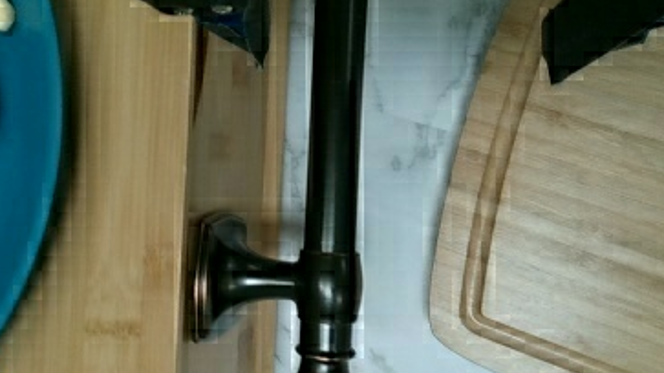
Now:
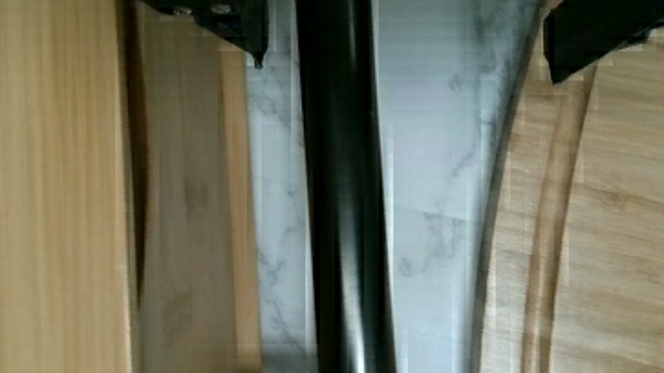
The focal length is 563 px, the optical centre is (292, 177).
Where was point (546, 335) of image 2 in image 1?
[491, 216]
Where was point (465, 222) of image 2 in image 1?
[447, 132]
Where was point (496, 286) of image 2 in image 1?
[457, 176]
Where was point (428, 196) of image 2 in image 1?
[420, 110]
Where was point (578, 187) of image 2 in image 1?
[531, 105]
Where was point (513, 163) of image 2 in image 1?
[484, 84]
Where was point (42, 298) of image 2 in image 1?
[139, 100]
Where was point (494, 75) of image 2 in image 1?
[483, 18]
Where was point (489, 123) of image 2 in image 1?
[474, 56]
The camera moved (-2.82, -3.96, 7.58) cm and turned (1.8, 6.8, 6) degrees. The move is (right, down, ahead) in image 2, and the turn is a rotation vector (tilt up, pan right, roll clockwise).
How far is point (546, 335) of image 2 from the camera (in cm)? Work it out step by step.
Same point in image 1: (491, 216)
Lens distortion: small
Corrected for the turn = (491, 216) rotated by (-1.8, -6.8, -6) degrees = (423, 215)
Disparity in x = 423 - 546 = -123 px
Pixels from centre = 423 - 292 = 131 px
Depth = (focal length × move right - pixels from centre × move ahead) / disparity = (563 × (-2.82) - 131 × 7.58) / (-123) = (-1587.66 - 992.98) / (-123) = -2580.64 / (-123) = 21.0 cm
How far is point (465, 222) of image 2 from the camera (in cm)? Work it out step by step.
Same point in image 1: (447, 132)
Lens distortion: small
Corrected for the turn = (447, 132) rotated by (-1.8, -6.8, -6) degrees = (372, 139)
Disparity in x = 372 - 465 = -93 px
Pixels from centre = 372 - 292 = 80 px
Depth = (focal length × move right - pixels from centre × move ahead) / disparity = (563 × (-2.82) - 80 × 7.58) / (-93) = (-1587.66 - 606.4) / (-93) = -2194.06 / (-93) = 23.6 cm
